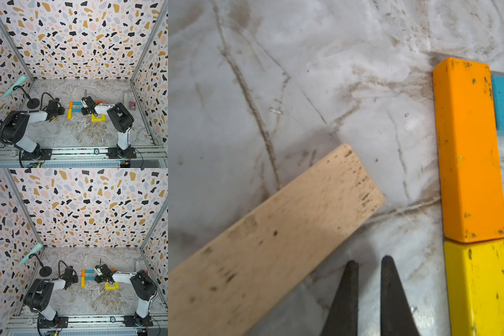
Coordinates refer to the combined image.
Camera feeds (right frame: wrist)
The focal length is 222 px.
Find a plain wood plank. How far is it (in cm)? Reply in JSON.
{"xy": [255, 248], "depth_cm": 7.6}
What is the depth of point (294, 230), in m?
0.081
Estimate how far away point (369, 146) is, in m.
0.109
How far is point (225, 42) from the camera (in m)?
0.094
